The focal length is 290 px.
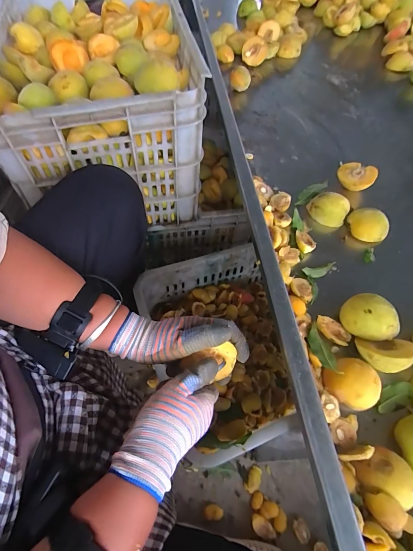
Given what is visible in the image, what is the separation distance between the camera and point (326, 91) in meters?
0.76

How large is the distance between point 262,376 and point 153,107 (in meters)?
0.47

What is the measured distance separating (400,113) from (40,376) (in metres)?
0.89

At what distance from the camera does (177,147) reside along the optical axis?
498mm

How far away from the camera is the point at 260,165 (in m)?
0.58

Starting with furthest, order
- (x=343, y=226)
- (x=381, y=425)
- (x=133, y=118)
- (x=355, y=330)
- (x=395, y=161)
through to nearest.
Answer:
(x=395, y=161)
(x=343, y=226)
(x=133, y=118)
(x=355, y=330)
(x=381, y=425)

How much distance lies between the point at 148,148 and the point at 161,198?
10.8cm

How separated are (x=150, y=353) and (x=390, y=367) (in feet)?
0.88

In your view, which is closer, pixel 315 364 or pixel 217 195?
pixel 315 364

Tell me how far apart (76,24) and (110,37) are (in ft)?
0.44

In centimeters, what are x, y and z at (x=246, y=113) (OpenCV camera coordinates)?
(8.9, -36.9, 69.9)

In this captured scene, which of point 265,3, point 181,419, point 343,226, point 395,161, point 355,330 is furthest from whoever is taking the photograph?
point 265,3

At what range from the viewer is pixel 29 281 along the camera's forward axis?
31.5cm

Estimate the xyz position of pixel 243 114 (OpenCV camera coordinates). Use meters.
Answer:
(0.081, -0.366, 0.696)

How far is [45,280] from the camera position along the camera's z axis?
32.3 cm

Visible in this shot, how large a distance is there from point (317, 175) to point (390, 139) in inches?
8.80

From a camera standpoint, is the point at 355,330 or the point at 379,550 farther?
the point at 355,330

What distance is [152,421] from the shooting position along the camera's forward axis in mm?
256

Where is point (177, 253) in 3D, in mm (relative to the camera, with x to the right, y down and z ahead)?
(-80, -55, 792)

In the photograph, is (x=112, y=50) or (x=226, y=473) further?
(x=226, y=473)

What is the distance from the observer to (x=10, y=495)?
0.735 feet

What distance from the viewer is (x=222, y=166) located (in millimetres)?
865

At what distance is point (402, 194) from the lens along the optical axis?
56.7 centimetres
